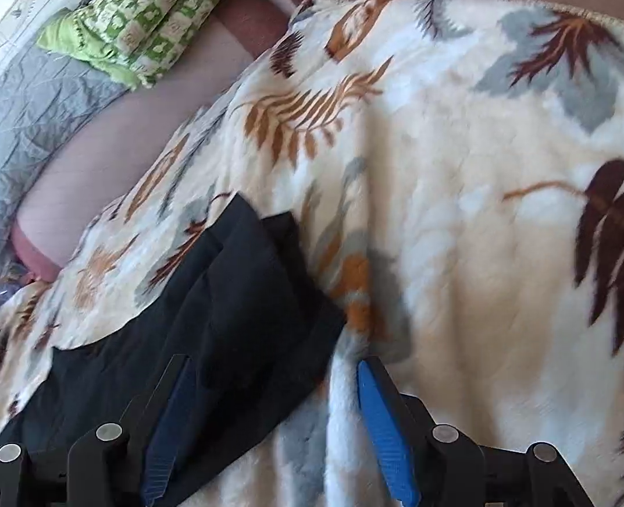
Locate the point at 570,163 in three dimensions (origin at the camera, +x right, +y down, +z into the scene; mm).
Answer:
(118, -41, 128)

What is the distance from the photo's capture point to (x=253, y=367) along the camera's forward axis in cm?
15.2

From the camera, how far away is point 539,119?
0.487 ft

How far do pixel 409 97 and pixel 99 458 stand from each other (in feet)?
0.840

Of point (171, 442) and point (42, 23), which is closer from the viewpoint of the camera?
point (171, 442)

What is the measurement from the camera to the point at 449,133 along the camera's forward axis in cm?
18.6

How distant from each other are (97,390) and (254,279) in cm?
17.6

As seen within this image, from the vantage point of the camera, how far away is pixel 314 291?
163mm

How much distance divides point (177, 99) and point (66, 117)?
23.2cm

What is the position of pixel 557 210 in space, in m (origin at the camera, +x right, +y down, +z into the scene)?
(0.104, -0.019, 0.124)

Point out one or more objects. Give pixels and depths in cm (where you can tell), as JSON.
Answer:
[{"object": "grey quilt", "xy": [28, 113], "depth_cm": 50.6}, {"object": "blanket", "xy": [512, 216], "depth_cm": 13.7}, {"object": "pants", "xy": [220, 309]}]

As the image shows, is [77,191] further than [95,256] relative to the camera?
Yes

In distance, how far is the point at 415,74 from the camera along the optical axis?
241mm

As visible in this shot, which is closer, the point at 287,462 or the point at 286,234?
the point at 287,462

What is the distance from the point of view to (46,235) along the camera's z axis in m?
0.630

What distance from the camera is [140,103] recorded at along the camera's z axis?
0.576m

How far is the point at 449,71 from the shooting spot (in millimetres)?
216

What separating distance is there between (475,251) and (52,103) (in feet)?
2.403
